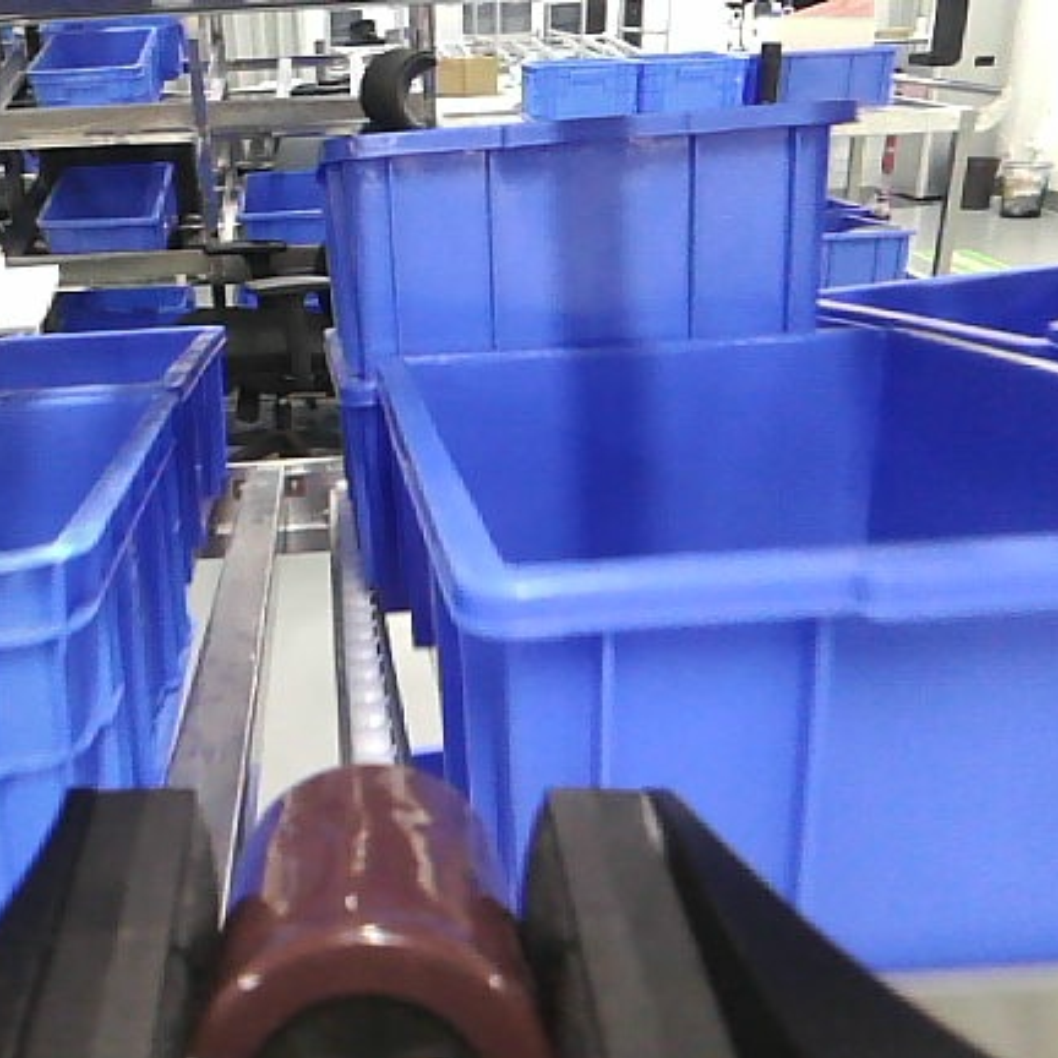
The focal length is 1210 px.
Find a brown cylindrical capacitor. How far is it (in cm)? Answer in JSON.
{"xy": [371, 941], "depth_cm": 8.3}
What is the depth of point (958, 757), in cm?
39.0
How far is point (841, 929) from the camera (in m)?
0.41
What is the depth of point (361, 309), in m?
0.82
